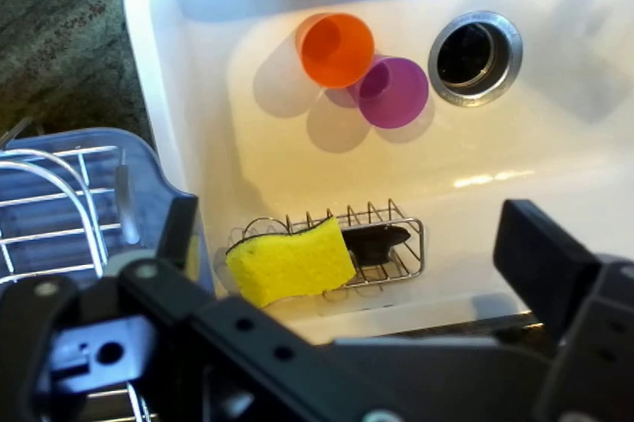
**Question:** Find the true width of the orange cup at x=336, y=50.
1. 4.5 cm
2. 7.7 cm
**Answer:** 2.

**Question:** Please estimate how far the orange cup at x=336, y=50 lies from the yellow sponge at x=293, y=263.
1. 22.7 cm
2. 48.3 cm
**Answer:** 1.

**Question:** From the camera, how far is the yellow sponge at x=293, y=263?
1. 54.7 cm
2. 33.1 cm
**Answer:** 1.

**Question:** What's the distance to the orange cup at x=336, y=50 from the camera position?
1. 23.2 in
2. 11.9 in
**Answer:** 1.

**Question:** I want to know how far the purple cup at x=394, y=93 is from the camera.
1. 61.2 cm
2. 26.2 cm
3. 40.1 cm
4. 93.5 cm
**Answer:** 1.

